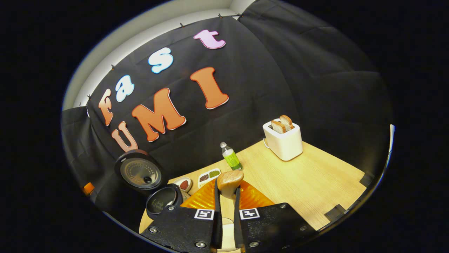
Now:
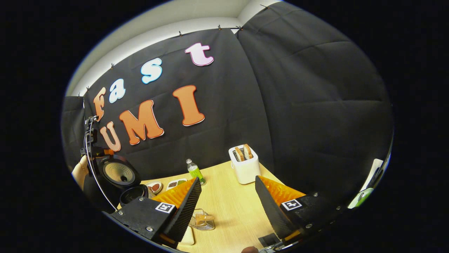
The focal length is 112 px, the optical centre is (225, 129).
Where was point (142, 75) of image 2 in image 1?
[151, 66]
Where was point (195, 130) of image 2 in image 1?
[219, 112]
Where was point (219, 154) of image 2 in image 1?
[249, 134]
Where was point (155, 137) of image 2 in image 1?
[176, 127]
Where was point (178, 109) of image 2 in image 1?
[199, 92]
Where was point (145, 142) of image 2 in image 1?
[165, 136]
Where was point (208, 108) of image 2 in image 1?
[231, 88]
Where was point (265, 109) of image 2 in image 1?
[286, 85]
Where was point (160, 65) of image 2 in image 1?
[169, 53]
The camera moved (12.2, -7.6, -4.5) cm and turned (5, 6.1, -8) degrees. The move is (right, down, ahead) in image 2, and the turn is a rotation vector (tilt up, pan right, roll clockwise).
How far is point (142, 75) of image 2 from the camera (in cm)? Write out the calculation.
Same point in image 1: (151, 66)
Lens distortion: too large to triangulate
Depth by eye ≈ 60.5 cm
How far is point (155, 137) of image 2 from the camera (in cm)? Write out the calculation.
Same point in image 1: (176, 127)
Lens distortion: too large to triangulate
Depth by eye ≈ 73.6 cm
